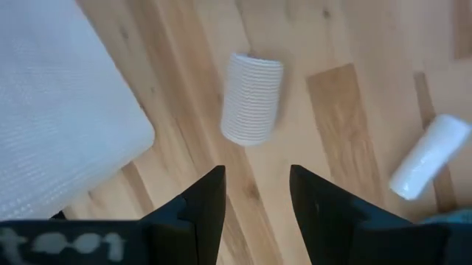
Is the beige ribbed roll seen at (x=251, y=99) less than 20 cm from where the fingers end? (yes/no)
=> yes
